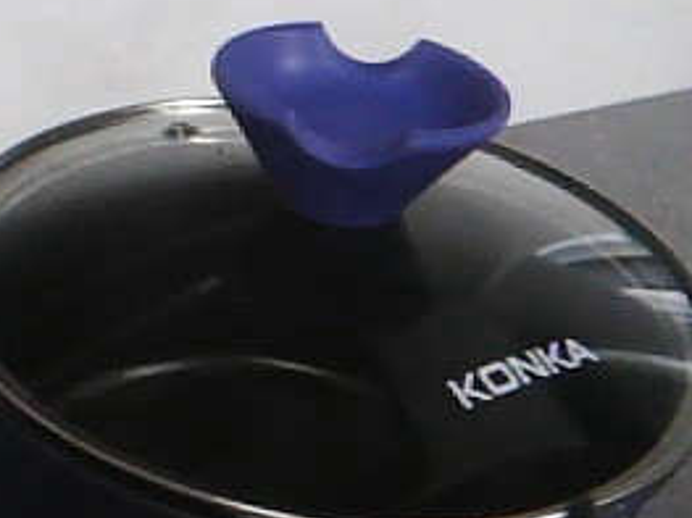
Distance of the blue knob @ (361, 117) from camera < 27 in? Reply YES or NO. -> YES
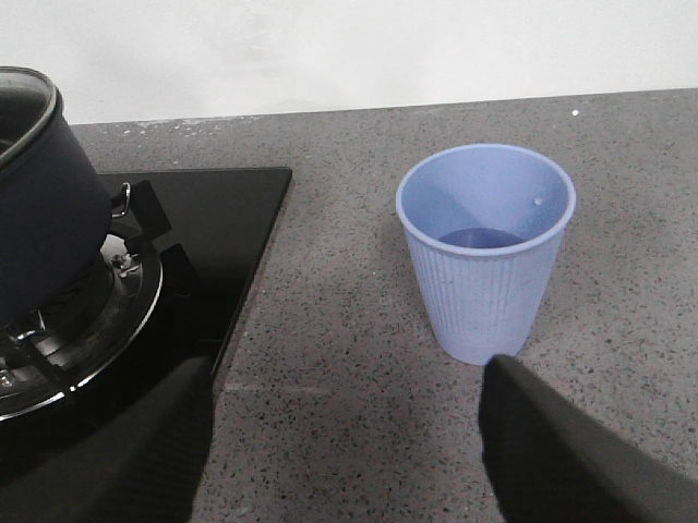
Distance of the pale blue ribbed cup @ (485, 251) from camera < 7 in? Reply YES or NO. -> NO
